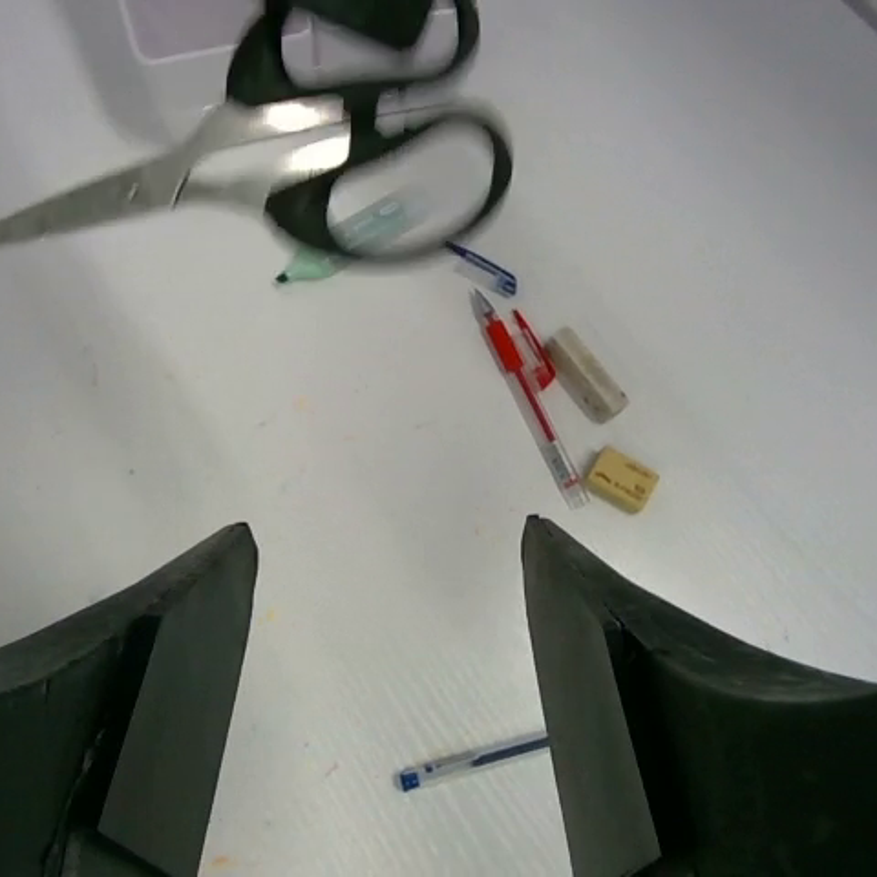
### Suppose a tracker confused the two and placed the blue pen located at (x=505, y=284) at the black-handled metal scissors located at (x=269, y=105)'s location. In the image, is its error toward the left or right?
left

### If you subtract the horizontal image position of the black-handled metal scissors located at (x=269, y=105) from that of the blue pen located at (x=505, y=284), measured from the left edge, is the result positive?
yes

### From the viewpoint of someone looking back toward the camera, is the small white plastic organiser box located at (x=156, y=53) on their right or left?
right

